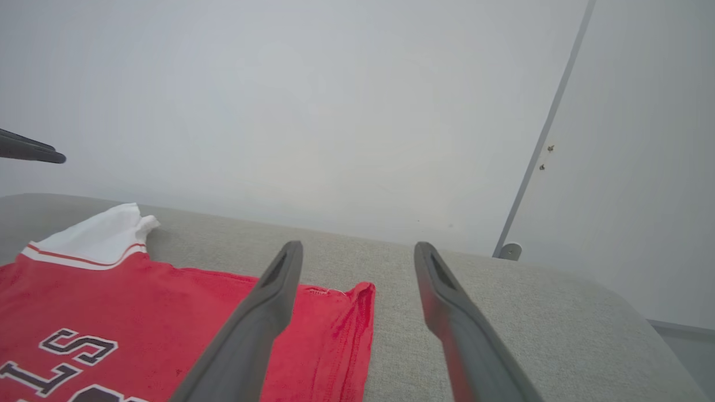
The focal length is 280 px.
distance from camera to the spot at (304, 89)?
Estimated at 487 mm.
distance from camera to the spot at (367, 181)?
Estimated at 551 mm.
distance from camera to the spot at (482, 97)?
Estimated at 458 mm.
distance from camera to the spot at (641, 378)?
Estimated at 257 mm.
